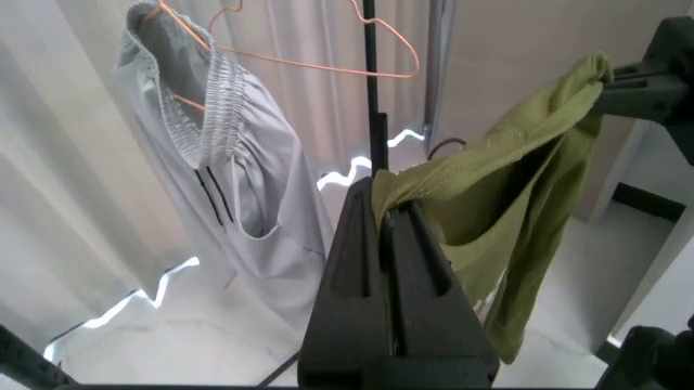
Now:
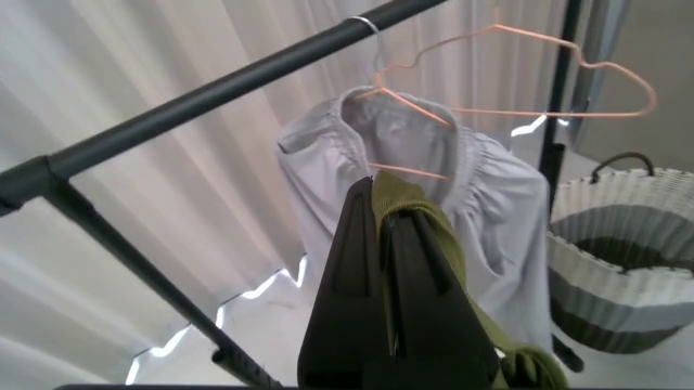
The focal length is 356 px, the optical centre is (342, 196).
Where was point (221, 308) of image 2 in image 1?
[51, 345]
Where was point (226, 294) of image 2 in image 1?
[59, 325]
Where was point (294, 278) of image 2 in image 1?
[151, 298]
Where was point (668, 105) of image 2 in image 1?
[488, 116]
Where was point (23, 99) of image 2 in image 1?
out of view
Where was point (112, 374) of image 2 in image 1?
out of view
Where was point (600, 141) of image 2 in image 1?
[447, 150]
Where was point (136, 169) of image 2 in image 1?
out of view
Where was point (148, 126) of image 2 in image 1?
out of view
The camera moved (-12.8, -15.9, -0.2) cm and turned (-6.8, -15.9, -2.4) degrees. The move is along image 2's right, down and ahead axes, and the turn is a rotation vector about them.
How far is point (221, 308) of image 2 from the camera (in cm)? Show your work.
Same point in image 1: (51, 345)
Lens distortion: small
Without the rotation = (51, 345) rotated by (6.8, 15.9, 2.4) degrees = (191, 271)
Parallax in y = 271 - 308 = -37 px
Pixels from centre = 271 - 196 = 75 px
Depth = (focal length * move down - pixels from centre * move ahead) / parallax = (356 * (-15.9) - 75 * (-0.2)) / (-37) = (-5660.4 - (-15)) / (-37) = -5645.4 / (-37) = 152.6 cm
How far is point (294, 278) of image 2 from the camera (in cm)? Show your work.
Same point in image 1: (151, 298)
Lens distortion: small
Without the rotation = (151, 298) rotated by (6.8, 15.9, 2.4) degrees = (265, 241)
Parallax in y = 241 - 278 = -37 px
Pixels from centre = 241 - 196 = 45 px
Depth = (focal length * move down - pixels from centre * move ahead) / parallax = (356 * (-15.9) - 45 * (-0.2)) / (-37) = (-5660.4 - (-9)) / (-37) = -5651.4 / (-37) = 152.7 cm
